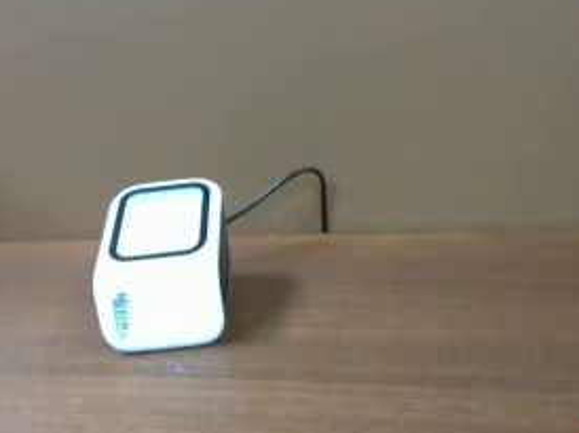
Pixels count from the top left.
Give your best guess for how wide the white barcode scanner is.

9.3 cm.

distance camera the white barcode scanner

47.0 cm.

